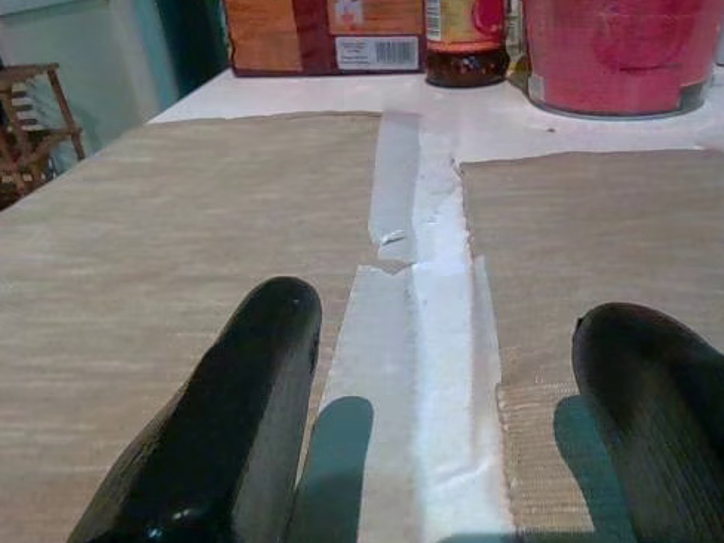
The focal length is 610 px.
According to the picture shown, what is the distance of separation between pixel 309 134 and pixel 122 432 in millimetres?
234

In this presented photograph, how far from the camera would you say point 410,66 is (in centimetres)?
46.6

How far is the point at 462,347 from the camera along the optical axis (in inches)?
6.25

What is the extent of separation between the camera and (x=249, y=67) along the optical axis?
0.50 meters

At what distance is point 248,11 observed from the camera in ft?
1.56

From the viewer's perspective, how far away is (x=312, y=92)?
17.41 inches

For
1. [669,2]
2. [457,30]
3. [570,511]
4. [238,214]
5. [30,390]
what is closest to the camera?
[570,511]

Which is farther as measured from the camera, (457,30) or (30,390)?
(457,30)

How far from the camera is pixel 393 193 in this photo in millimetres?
257

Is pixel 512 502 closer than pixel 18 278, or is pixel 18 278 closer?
pixel 512 502

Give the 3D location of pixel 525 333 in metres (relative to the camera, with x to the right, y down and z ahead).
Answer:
(0.045, 0.017, 0.161)

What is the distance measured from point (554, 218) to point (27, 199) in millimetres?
242

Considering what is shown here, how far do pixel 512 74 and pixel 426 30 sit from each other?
0.229 feet

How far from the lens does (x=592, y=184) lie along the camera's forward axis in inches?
9.63

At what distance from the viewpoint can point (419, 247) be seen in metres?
0.21

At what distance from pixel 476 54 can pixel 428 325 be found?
0.29 metres

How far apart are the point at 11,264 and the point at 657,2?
313mm

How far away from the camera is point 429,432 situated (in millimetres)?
133

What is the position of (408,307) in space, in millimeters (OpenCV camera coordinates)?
(14, 11, 178)

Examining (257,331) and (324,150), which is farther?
(324,150)

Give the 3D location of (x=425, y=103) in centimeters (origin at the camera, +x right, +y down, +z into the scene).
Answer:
(4.2, -11.1, 39.1)

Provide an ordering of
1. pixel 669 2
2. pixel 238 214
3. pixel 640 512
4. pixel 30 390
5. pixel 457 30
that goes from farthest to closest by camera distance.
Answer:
pixel 457 30 → pixel 669 2 → pixel 238 214 → pixel 30 390 → pixel 640 512

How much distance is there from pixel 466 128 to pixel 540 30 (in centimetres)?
7.0
